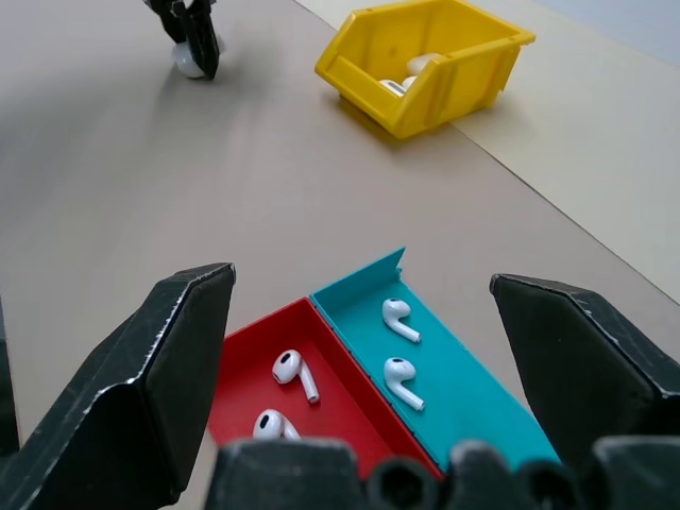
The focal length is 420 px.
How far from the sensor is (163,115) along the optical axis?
0.381 meters

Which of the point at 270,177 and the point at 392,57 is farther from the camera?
the point at 392,57

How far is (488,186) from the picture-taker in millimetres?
352

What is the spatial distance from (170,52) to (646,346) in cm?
51.4

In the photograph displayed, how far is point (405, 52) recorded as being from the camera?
44.9 cm

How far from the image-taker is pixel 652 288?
0.291 meters

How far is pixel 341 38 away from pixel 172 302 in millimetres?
383

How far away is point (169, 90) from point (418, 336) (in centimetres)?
33.9

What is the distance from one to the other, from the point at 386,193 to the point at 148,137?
207mm

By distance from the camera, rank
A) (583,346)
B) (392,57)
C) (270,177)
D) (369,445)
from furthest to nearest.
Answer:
1. (392,57)
2. (270,177)
3. (369,445)
4. (583,346)

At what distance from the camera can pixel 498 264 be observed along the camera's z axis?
0.295m

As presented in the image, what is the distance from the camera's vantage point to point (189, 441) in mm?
71

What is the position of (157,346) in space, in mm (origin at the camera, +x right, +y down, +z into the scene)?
(-26, 14, 62)

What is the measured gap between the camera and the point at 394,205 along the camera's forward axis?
32.6cm

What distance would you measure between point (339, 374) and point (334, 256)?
0.090 metres

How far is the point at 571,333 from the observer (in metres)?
0.073

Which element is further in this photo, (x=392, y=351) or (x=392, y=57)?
(x=392, y=57)

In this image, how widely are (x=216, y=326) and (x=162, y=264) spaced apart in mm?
203

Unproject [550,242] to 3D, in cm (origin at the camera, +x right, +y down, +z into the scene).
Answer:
(16.2, -0.8, 31.4)

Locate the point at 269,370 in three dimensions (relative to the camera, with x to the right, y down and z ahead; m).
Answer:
(-0.035, 0.063, 0.226)

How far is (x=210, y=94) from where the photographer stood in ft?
1.349

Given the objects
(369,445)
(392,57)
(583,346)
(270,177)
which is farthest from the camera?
(392,57)

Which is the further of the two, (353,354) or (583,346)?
(353,354)
